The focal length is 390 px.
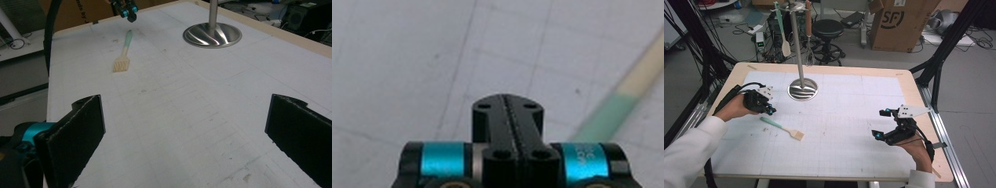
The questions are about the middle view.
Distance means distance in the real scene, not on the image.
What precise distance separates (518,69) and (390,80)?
0.053 m

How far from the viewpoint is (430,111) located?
15.7 centimetres

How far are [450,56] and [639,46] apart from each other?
7.7 centimetres

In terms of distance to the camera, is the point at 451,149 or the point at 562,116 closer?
the point at 451,149

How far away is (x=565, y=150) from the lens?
0.255 ft

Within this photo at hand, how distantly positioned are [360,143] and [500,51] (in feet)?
0.225

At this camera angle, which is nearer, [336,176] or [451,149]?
[451,149]

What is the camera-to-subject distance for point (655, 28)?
0.546 ft

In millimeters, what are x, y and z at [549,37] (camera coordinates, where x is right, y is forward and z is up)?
(21, 164, 23)

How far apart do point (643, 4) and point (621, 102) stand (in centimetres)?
4.2

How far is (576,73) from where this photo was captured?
0.162m

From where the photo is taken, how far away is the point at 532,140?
3.06 inches

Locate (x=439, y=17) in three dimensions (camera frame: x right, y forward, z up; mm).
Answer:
(-25, 165, 32)

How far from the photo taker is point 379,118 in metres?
0.157

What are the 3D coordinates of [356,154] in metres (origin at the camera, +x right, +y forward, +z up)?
(-0.057, 0.154, -0.024)

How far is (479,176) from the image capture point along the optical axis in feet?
0.244

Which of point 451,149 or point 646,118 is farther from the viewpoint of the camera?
point 646,118

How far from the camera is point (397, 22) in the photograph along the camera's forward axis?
0.538 ft

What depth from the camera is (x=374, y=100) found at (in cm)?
15.8

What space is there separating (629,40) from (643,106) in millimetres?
27

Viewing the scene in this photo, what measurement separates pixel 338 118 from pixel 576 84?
9.8 cm
